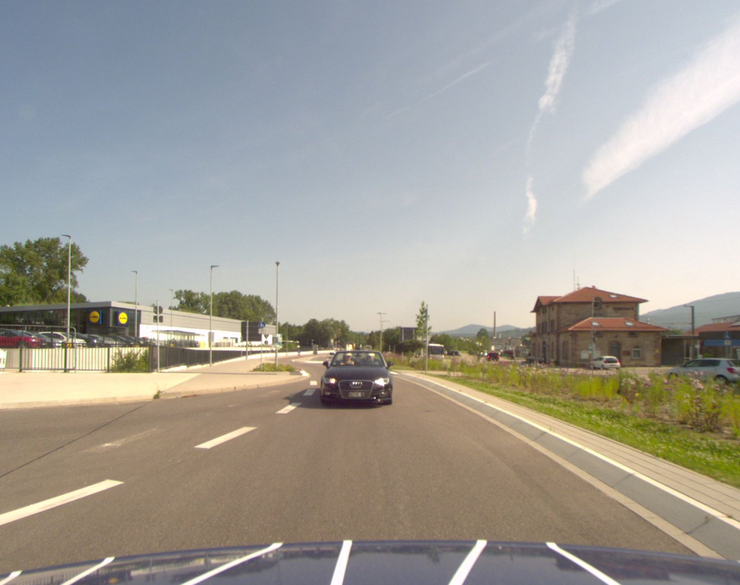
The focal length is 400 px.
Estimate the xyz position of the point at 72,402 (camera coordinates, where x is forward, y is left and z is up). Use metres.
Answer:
(9.61, 7.72, -2.83)

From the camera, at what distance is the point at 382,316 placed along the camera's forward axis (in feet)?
216

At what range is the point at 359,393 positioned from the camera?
9.41m

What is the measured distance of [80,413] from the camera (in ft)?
28.5

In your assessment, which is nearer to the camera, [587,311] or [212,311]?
[212,311]

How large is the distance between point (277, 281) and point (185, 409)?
47.2ft

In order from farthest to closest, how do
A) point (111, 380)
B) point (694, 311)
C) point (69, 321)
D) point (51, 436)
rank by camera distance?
point (694, 311) → point (69, 321) → point (111, 380) → point (51, 436)

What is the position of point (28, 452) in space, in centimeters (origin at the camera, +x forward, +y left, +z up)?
(570, 540, -251)

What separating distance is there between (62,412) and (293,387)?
7073 millimetres

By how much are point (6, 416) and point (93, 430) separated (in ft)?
9.80

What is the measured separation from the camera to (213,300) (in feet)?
103

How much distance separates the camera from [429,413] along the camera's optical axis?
9.28m

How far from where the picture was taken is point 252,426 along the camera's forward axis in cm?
762

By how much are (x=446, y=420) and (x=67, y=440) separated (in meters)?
7.25

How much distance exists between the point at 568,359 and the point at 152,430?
172ft

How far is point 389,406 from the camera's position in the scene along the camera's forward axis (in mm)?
10014

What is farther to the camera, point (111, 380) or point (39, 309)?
point (39, 309)

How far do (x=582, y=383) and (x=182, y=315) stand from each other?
75.0 m

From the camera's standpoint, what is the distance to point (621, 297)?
5473 centimetres

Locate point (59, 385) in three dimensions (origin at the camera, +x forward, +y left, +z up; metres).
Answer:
(12.60, 10.56, -3.13)

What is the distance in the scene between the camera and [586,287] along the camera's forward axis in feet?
194

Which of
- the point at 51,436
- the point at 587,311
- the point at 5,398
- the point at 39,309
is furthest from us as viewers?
the point at 39,309
